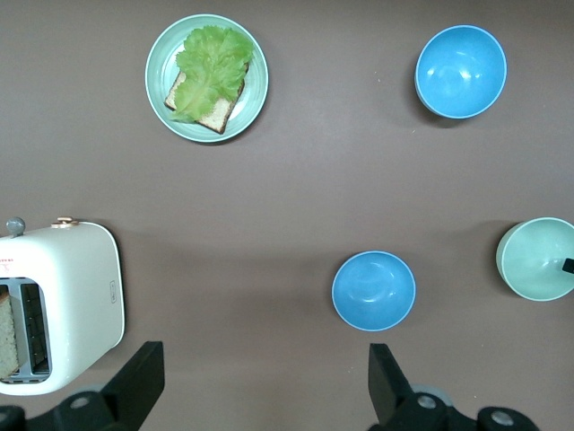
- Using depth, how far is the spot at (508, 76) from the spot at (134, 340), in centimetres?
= 79.5
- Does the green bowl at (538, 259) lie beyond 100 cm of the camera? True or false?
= false
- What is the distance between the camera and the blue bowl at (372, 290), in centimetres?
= 60.2
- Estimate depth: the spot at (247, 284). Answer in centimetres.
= 62.0
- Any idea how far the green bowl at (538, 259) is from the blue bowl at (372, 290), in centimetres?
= 28.9
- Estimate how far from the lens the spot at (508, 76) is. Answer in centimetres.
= 56.3
